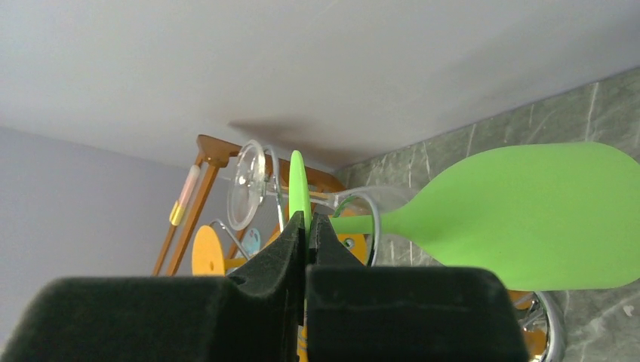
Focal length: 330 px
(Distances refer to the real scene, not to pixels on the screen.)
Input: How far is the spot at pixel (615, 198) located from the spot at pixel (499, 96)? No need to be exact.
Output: about 0.33 m
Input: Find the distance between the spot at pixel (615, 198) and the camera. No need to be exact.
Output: about 0.14 m
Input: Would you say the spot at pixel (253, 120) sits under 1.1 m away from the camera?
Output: yes
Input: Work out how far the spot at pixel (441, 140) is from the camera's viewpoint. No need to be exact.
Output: about 0.54 m
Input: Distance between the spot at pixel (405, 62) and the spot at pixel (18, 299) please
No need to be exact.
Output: about 0.79 m
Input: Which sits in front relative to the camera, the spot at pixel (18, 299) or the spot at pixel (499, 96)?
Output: the spot at pixel (499, 96)
